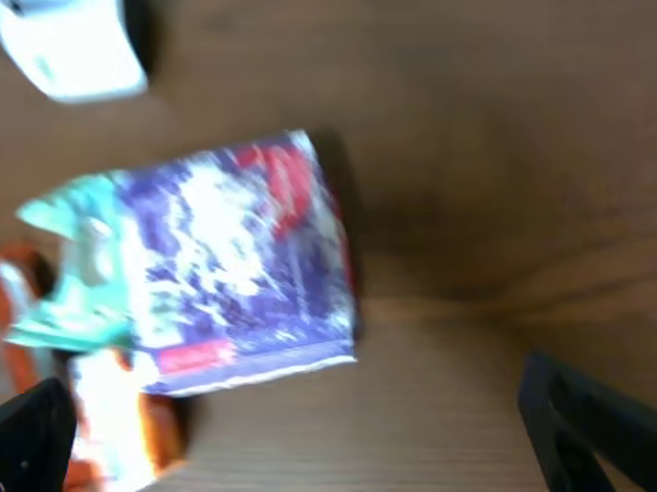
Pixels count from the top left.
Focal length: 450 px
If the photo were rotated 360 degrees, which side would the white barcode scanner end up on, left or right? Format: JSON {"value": "left"}
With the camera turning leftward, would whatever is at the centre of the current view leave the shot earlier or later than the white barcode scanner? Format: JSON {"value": "earlier"}
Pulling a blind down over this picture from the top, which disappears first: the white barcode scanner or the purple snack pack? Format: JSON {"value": "the white barcode scanner"}
